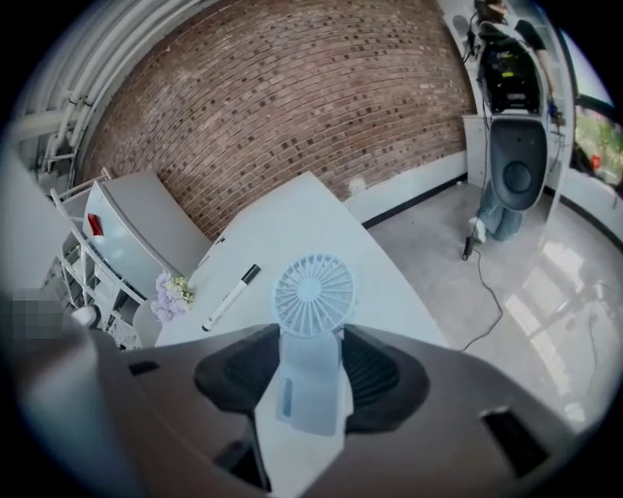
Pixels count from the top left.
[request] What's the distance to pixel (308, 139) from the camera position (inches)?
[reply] 37.1 inches
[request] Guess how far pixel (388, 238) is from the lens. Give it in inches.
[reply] 46.6 inches
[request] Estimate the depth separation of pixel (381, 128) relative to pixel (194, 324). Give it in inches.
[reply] 27.7 inches
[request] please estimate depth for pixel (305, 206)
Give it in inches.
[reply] 15.7 inches
